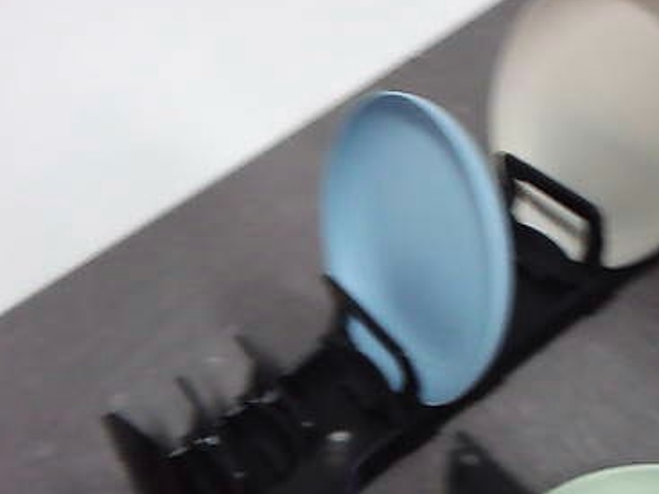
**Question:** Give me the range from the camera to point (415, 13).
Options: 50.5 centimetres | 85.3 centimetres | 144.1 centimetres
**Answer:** 85.3 centimetres

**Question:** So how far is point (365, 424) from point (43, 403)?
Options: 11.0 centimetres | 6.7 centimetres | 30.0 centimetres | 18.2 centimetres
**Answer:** 30.0 centimetres

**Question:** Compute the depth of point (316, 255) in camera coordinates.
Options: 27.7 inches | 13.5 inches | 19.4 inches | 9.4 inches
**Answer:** 27.7 inches

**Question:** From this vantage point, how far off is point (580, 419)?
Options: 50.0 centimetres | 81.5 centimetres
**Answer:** 50.0 centimetres

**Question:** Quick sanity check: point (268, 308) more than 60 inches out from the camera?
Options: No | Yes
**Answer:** No

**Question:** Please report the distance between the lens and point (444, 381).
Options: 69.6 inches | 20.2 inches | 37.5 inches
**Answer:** 20.2 inches

